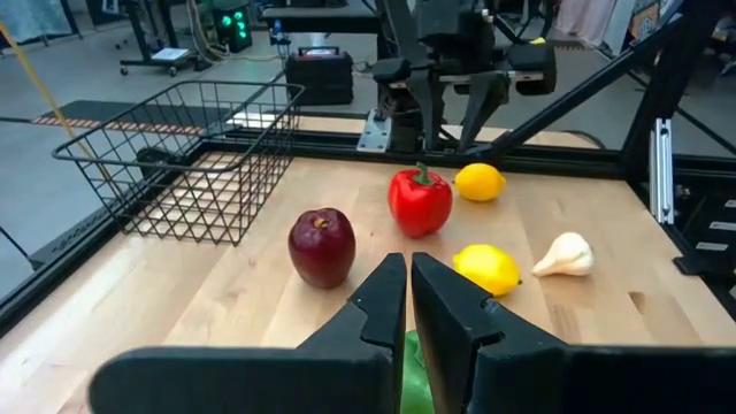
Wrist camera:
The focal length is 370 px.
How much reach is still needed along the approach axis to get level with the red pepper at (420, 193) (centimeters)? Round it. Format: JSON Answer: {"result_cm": 32}
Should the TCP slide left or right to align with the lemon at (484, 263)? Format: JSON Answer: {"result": "right"}
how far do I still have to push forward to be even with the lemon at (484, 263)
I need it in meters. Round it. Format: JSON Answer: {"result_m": 0.25}
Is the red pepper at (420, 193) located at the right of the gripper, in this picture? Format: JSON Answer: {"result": true}
